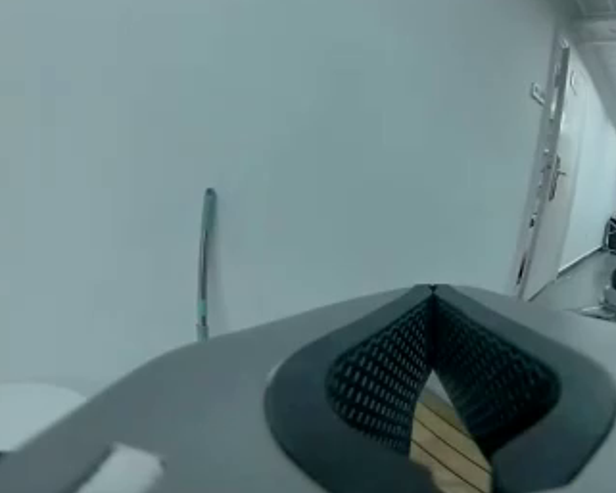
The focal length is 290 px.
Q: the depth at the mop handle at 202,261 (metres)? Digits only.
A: 0.755
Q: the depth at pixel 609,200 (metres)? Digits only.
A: 2.734
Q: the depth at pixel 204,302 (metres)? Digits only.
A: 0.788
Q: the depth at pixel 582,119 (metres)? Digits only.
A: 1.493
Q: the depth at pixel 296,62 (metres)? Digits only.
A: 0.653
